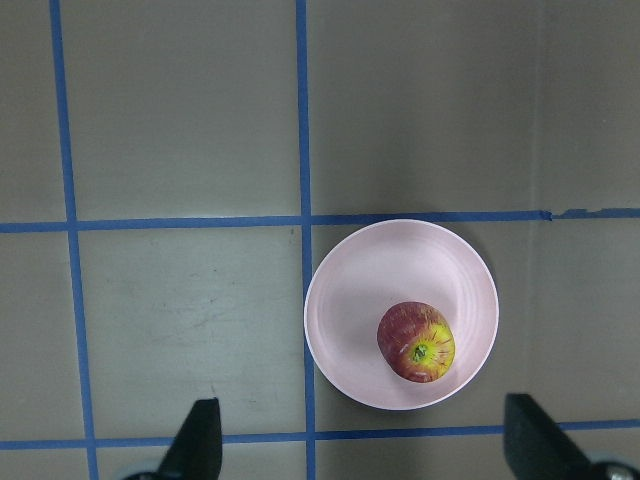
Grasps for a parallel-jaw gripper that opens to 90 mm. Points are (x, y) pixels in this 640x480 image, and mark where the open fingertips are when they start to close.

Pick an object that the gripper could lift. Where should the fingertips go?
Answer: [[376, 362], [453, 313]]

